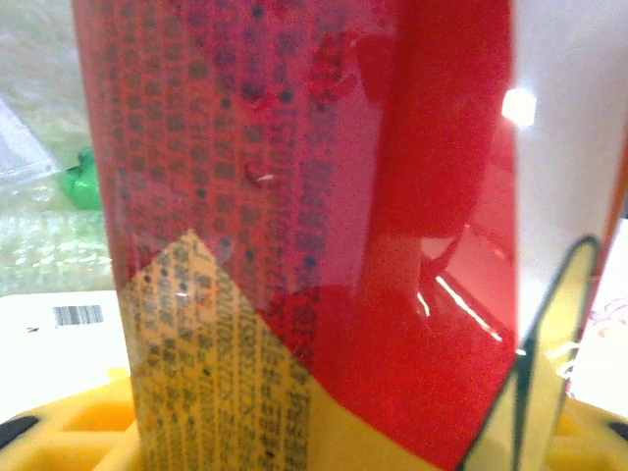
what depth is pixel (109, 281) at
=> Roughly 0.259m from the viewpoint.
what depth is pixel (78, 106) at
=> Roughly 0.362m from the viewpoint.
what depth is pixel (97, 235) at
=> Roughly 0.259m from the viewpoint.
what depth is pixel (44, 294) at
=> Roughly 0.218m from the viewpoint.
